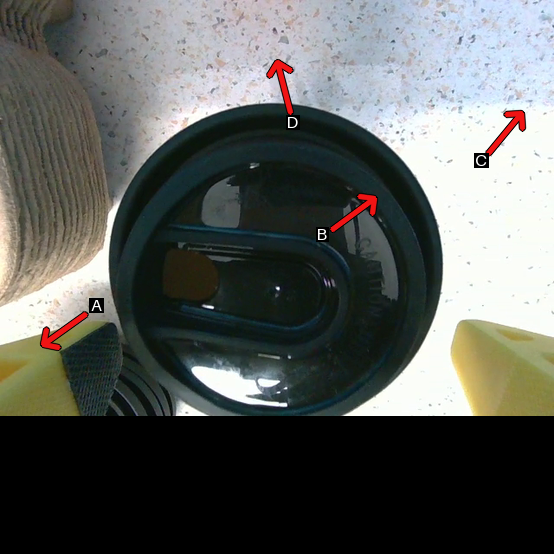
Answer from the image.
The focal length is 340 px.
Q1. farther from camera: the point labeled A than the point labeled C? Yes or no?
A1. no

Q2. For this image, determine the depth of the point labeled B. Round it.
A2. Judging by eye, the point labeled B is 8 cm from the camera.

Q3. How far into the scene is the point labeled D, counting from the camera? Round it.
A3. The depth of the point labeled D is 19 cm.

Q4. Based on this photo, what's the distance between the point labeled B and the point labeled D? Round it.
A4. The point labeled B and the point labeled D are 13 cm apart.

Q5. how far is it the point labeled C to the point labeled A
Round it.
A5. The direct distance between the point labeled C and the point labeled A works out to 23 cm.

